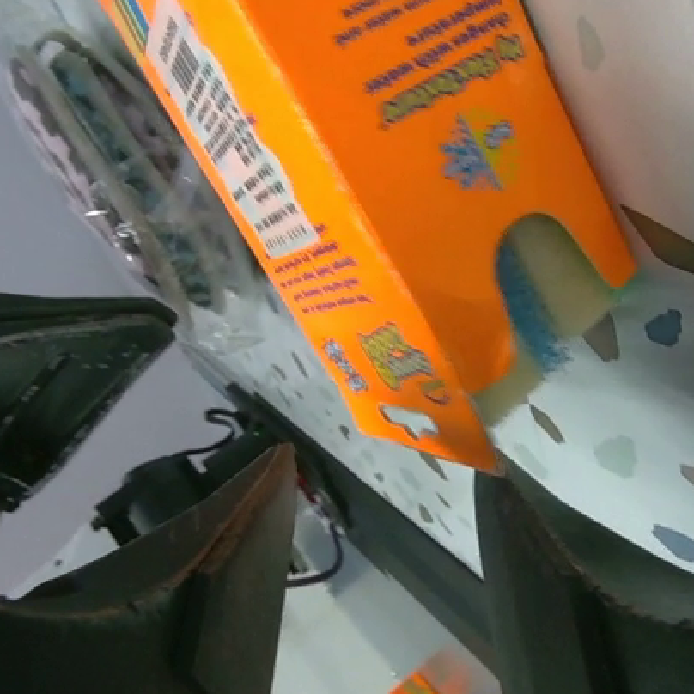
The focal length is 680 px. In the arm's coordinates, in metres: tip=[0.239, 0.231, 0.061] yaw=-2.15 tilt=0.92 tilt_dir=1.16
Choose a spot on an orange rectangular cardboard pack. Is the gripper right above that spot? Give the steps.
Orange rectangular cardboard pack: at (359, 181)
Spot straight below the gripper: (411, 441)
Offset right in the image ≈ -0.016 m
Offset up in the image ≈ 0.064 m
Image right, in the arm's axes = (cos(yaw), sin(yaw)) = (cos(-2.15), sin(-2.15)) = (-0.547, -0.837)
Image up, in the arm's axes = (-sin(yaw), cos(yaw)) = (0.837, -0.547)
Move = offset right · image right + offset up · image up = -0.016 · (-0.547, -0.837) + 0.064 · (0.837, -0.547) = (0.062, -0.022) m
Target = tip + move = (0.239, 0.231) + (0.062, -0.022) = (0.301, 0.209) m
Length of the move = √(0.062² + (-0.022)²) = 0.066 m
Lined up (within 0.02 m)? 0.066 ≥ 0.02, so no
